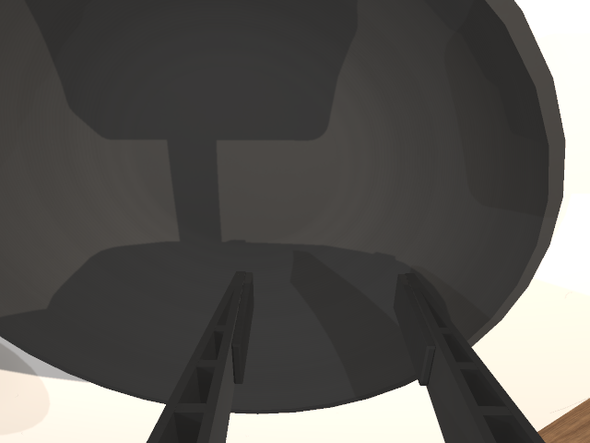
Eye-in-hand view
The bowl located at x=267, y=183 is at a depth of 14.2 centimetres.
Pixel x=309, y=67 has a depth from the camera of 11.6 centimetres.
Between pixel x=565, y=423 and pixel x=318, y=185, the object deeper in the scene is pixel x=565, y=423.
In camera coordinates, pixel x=300, y=69 has a depth of 11.7 centimetres.
From the camera's viewpoint, the closer of pixel x=576, y=4 and pixel x=37, y=200 is pixel x=576, y=4.
